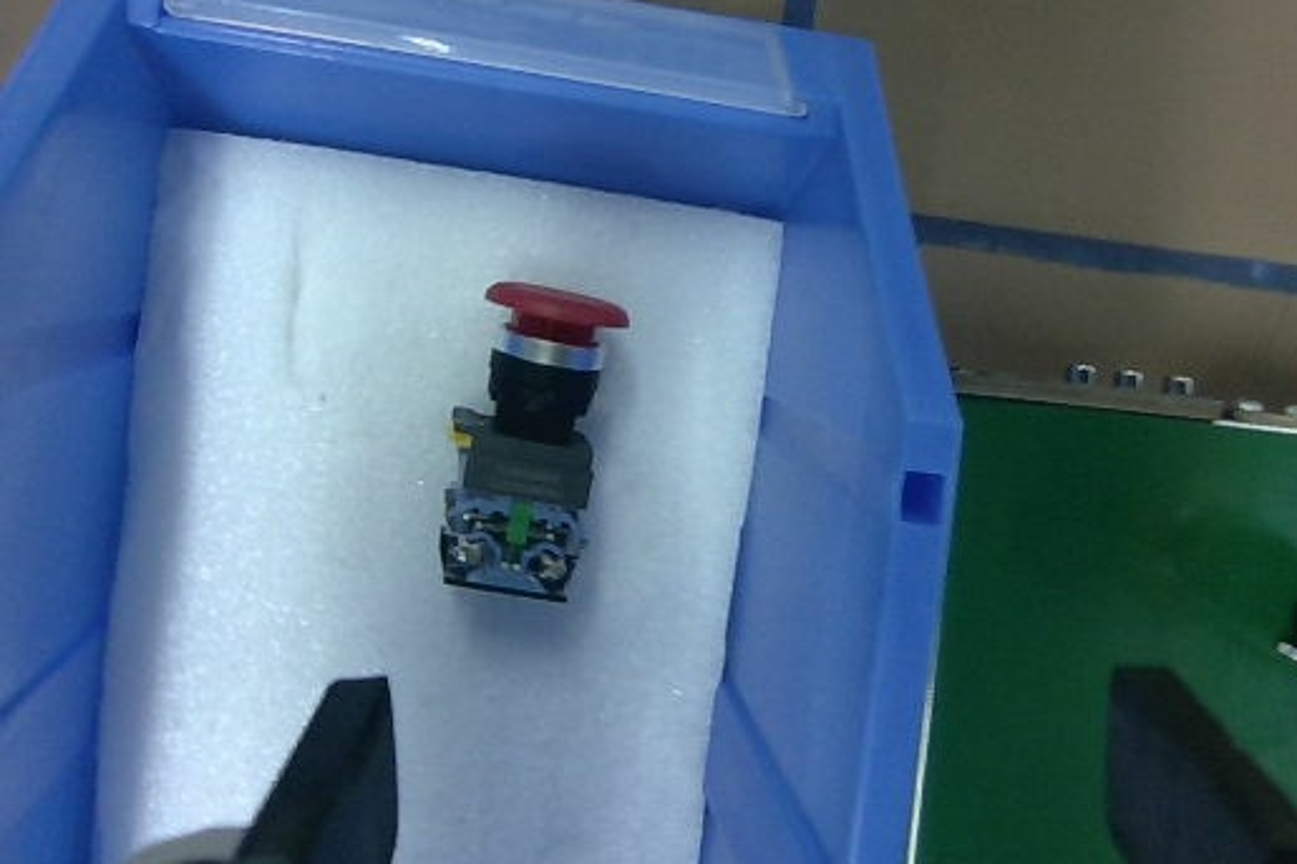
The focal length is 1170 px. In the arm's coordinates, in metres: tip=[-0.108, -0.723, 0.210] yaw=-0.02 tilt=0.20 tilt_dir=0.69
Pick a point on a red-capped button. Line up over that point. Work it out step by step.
Red-capped button: pixel (552, 316)
Spot straight below the gripper: (605, 498)
Offset right in the picture ≈ -0.016 m
Offset up in the picture ≈ 0.053 m
Picture right, in the arm's axes = (cos(yaw), sin(yaw)) = (cos(-0.02), sin(-0.02)) = (1.000, -0.020)
Picture up, in the arm's axes = (-sin(yaw), cos(yaw)) = (0.020, 1.000)
Move = offset right * picture right + offset up * picture up = -0.016 * (1.000, -0.020) + 0.053 * (0.020, 1.000) = (-0.015, 0.053) m
Goal = tip + move = (-0.108, -0.723) + (-0.015, 0.053) = (-0.123, -0.670) m
Length of the move = sqrt((-0.015)^2 + 0.053^2) = 0.055 m
Already lined up (within 0.02 m)? 0.055 >= 0.02, so no
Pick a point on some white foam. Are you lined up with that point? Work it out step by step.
White foam: pixel (318, 323)
Spot straight below the gripper: (605, 498)
Offset right in the picture ≈ -0.078 m
Offset up in the picture ≈ 0.051 m
Picture right, in the arm's axes = (cos(yaw), sin(yaw)) = (cos(-0.02), sin(-0.02)) = (1.000, -0.020)
Picture up, in the arm's axes = (-sin(yaw), cos(yaw)) = (0.020, 1.000)
Move = offset right * picture right + offset up * picture up = -0.078 * (1.000, -0.020) + 0.051 * (0.020, 1.000) = (-0.077, 0.053) m
Goal = tip + move = (-0.108, -0.723) + (-0.077, 0.053) = (-0.185, -0.670) m
Length of the move = sqrt((-0.077)^2 + 0.053^2) = 0.093 m
Lined up (within 0.02 m)? 0.093 >= 0.02, so no
